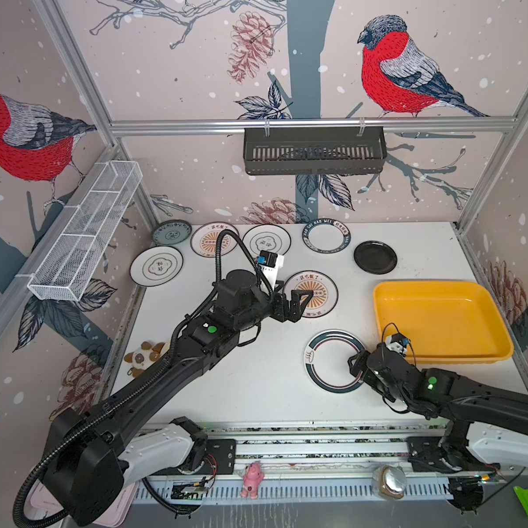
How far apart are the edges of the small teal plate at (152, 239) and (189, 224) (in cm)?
14.6
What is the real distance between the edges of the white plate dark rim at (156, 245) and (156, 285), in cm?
16.3
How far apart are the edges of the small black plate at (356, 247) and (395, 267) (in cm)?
14.9
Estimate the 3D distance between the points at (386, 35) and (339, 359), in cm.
85.6
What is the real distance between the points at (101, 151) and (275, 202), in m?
0.568
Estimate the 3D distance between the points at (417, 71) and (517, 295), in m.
0.713
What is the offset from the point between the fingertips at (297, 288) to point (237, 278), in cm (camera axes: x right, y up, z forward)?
-11.4, 3.8, -16.9
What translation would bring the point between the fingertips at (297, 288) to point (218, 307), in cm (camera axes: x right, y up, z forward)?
-14.7, -1.5, -17.4
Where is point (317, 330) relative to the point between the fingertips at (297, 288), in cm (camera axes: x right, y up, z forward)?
6.0, -14.2, 18.6
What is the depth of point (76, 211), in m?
0.770
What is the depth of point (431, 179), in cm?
112.0
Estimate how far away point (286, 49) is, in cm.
82.5
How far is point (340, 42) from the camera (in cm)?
81.4
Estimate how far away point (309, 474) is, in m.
0.725
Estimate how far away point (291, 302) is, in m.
0.664
